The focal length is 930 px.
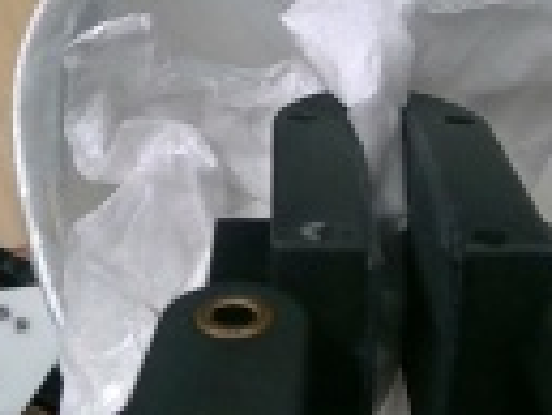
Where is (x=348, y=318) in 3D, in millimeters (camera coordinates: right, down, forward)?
(6, 9, 80)

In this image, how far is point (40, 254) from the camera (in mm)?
193

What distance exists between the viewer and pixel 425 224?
0.289 feet

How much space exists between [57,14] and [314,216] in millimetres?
169

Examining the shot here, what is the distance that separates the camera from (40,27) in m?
0.229

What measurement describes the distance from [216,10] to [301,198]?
0.622 ft

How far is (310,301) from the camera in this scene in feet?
0.263

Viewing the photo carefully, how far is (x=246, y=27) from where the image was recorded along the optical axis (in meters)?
0.272

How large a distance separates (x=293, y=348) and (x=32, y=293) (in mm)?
252

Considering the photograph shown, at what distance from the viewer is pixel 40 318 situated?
0.307 m

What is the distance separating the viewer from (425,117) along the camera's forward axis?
0.102 meters

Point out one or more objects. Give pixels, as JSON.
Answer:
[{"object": "tissue", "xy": [464, 23]}]

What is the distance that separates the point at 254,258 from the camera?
0.290 ft

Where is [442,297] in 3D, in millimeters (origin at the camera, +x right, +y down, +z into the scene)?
(14, 8, 82)
